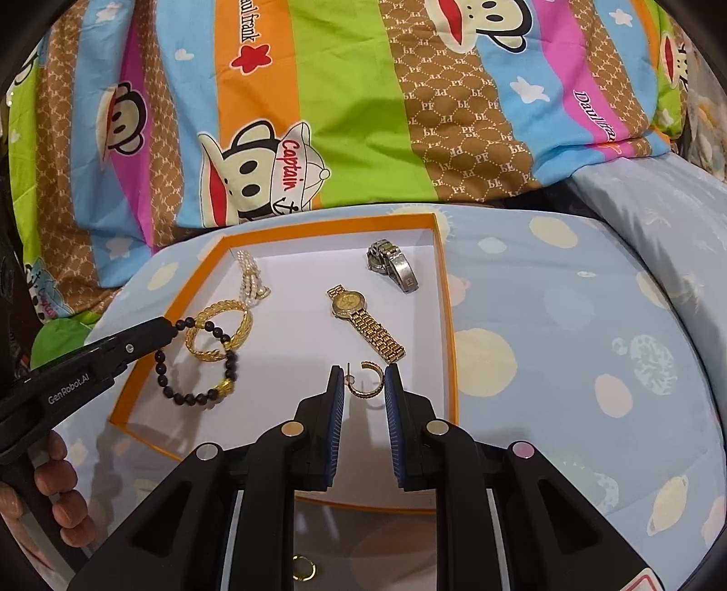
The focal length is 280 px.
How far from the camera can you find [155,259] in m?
0.342

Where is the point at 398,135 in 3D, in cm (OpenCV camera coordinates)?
(4.6, -23.6, 33.8)

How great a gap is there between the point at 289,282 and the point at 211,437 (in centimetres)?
13.8

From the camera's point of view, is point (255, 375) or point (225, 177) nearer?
point (255, 375)

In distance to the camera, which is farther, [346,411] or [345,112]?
[345,112]

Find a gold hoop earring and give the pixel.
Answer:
[366, 384]

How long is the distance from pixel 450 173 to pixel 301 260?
0.753ft

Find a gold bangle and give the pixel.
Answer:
(244, 330)

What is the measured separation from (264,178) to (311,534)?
403mm

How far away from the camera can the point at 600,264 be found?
18.2 centimetres

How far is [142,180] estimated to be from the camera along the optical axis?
40.6 centimetres

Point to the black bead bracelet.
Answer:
(194,399)

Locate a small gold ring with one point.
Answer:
(302, 568)

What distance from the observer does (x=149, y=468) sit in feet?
0.411

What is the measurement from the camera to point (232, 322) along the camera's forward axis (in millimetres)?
208

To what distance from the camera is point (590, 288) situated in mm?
168

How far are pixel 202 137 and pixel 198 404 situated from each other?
384 millimetres

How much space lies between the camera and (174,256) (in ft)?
1.073

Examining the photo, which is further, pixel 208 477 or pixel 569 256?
pixel 569 256

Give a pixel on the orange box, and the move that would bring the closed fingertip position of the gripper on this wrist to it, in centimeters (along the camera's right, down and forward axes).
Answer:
[448,318], offset (4.2, -3.0, 1.4)

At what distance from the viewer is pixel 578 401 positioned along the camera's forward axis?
117 mm

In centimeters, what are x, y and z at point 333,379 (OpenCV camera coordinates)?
(-1.3, 3.0, 11.0)

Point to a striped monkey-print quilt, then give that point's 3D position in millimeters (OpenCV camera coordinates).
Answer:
[318,114], at (-65, -269, 327)
